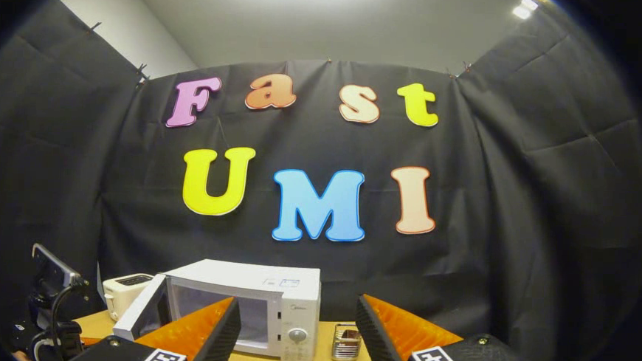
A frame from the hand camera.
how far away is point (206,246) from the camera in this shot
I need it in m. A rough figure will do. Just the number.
0.79

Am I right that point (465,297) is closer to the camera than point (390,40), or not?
yes

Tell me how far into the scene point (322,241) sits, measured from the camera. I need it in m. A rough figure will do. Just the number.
0.83

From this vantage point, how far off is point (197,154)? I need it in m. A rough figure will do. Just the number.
0.89

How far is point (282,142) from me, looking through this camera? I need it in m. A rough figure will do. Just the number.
0.93

